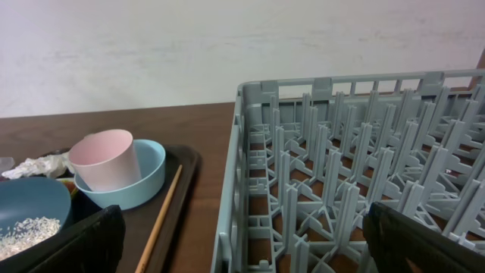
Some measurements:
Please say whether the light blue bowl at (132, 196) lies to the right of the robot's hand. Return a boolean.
false
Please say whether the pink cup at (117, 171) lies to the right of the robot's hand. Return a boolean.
false
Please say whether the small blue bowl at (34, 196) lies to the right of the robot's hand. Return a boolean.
false
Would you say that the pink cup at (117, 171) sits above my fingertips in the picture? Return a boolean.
True.
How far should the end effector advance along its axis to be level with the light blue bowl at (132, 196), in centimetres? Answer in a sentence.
Projected onto the approach axis, the distance from the fingertips to the light blue bowl at (132, 196) comes to 17.8 centimetres.
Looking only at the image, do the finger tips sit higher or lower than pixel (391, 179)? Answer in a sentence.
The finger tips are lower in the image.
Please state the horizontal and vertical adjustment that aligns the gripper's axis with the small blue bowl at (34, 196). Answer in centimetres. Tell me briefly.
The gripper should go 27.1 centimetres left and 13.4 centimetres down.
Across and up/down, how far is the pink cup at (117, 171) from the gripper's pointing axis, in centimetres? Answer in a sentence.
It's 14.6 centimetres left and 8.7 centimetres down in the gripper's frame.
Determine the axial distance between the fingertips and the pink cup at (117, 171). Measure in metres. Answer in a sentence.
In the gripper's forward direction, the gap from the tips to the pink cup at (117, 171) measures 0.173 metres.
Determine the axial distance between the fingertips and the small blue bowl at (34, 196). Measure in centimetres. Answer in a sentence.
The gripper's remaining advance to be level with the small blue bowl at (34, 196) is 18.3 centimetres.
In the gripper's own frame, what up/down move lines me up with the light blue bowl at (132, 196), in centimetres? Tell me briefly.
The gripper should go 12.7 centimetres down.
